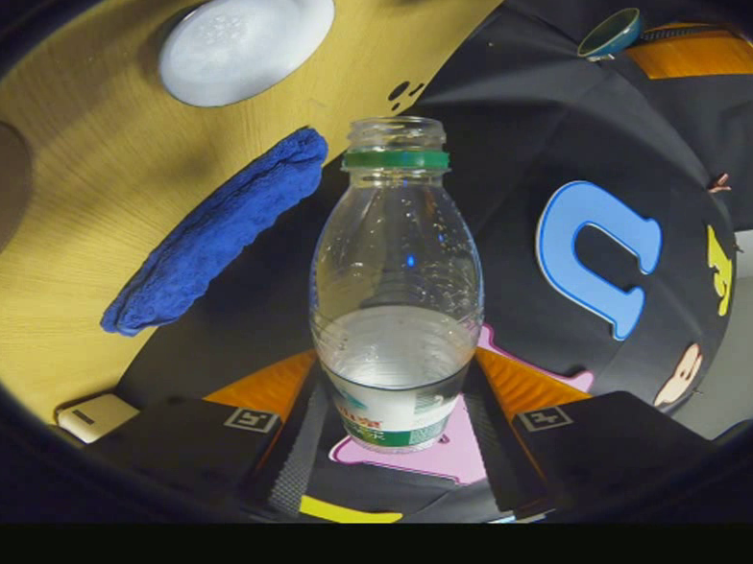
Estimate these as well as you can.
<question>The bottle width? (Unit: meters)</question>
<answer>Just about 0.062 m.</answer>
